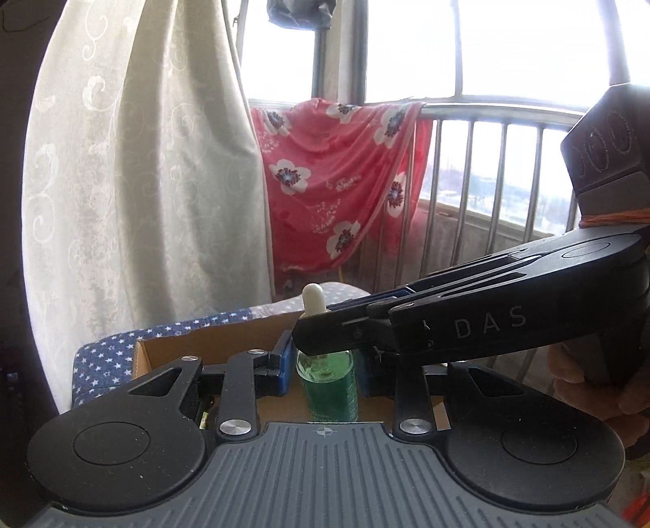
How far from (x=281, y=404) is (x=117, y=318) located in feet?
1.507

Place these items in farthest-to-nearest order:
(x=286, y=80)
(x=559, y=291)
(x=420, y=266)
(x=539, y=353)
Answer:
(x=286, y=80), (x=420, y=266), (x=539, y=353), (x=559, y=291)

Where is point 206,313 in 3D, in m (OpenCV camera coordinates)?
(-0.472, 0.182, 1.134)

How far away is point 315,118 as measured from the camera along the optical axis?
151.9 centimetres

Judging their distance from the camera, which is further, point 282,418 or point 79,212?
point 79,212

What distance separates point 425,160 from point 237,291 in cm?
96.3

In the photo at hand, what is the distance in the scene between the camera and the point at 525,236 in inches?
33.93

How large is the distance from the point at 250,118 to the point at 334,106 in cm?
61.3

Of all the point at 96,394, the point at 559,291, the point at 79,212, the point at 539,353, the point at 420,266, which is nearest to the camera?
the point at 559,291

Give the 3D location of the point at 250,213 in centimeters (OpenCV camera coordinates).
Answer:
(-29.5, -21.0, 115.4)

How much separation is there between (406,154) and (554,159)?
25.14 inches

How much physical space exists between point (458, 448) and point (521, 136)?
42.69 inches

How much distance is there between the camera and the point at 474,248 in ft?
3.534

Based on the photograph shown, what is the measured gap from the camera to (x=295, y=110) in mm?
1569

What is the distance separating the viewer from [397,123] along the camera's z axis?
1.173 meters

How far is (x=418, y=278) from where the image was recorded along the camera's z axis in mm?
1335

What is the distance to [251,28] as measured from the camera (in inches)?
56.03

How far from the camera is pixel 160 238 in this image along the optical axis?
0.849m

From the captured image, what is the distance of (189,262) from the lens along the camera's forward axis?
1.021m

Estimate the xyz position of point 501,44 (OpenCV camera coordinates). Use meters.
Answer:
(0.731, -0.927, 0.855)

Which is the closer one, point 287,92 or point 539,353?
point 539,353

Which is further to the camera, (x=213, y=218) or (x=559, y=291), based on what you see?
(x=213, y=218)

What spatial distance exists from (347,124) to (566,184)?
3.526 ft
